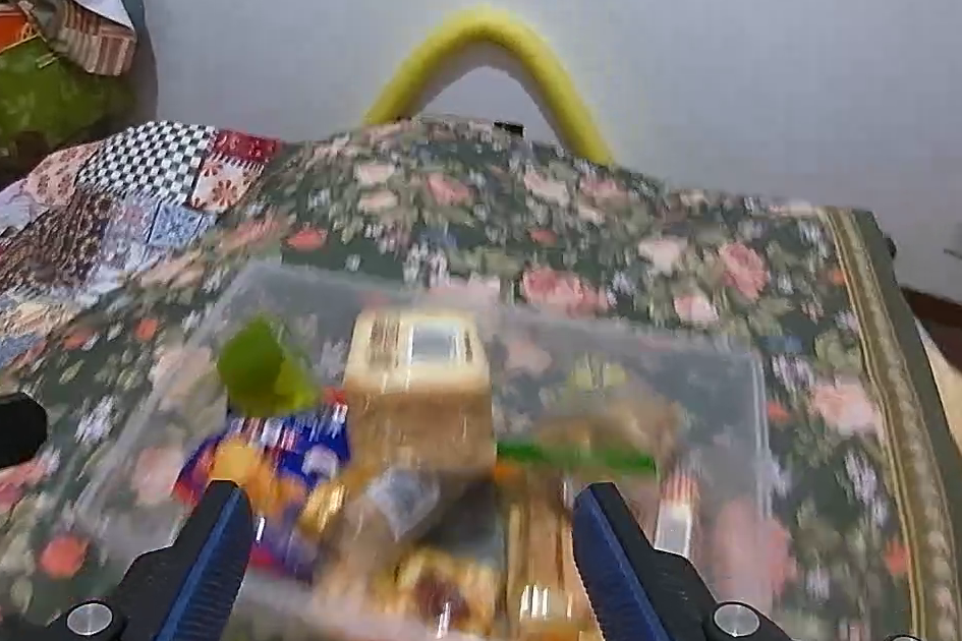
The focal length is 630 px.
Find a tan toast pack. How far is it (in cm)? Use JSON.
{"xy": [417, 398], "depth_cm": 22.8}
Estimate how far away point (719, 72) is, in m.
1.129
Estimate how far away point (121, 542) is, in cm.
20.8
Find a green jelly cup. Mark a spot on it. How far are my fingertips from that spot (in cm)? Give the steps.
Where the fingertips would meet: pixel (414, 517), depth: about 12.9 cm
Green jelly cup: pixel (264, 366), depth: about 27.7 cm
Forward = object depth - fingertip depth = 27.7 - 12.9 = 14.8 cm
Right of the fingertips: about -6.6 cm
Down from the fingertips: about -2.6 cm
Distance = sqrt(forward^2 + right^2 + down^2) = sqrt(14.8^2 + (-6.6)^2 + (-2.6)^2) = 16.4 cm
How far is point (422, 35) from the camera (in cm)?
127.9
